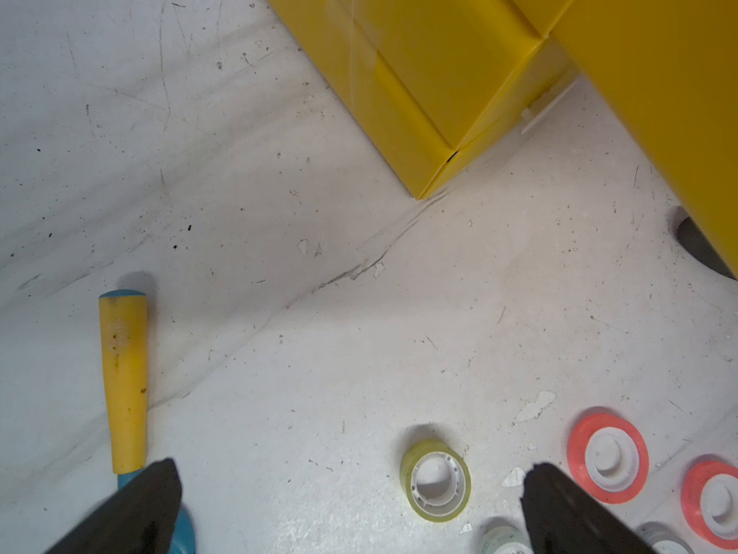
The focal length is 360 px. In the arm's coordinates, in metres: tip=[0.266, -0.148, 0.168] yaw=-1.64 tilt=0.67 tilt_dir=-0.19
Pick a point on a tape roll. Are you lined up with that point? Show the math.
Tape roll: at (434, 469)
Where the gripper would land if it went straight down: (335, 405)
Gap right in the image ~ 0.067 m
Gap up in the image ~ -0.039 m
Image right, in the arm's axes = (cos(yaw), sin(yaw)) = (cos(-1.64), sin(-1.64)) = (-0.069, -0.998)
Image up, in the arm's axes = (-sin(yaw), cos(yaw)) = (0.998, -0.069)
Move = gap right * image right + gap up * image up = 0.067 * (-0.069, -0.998) + (-0.039) * (0.998, -0.069) = (-0.044, -0.064) m
Goal = tip + move = (0.266, -0.148) + (-0.044, -0.064) = (0.222, -0.212) m
Length of the move = sqrt((-0.044)**2 + (-0.064)**2) = 0.078 m
Lined up (within 0.02 m)? 0.078 >= 0.02, so no
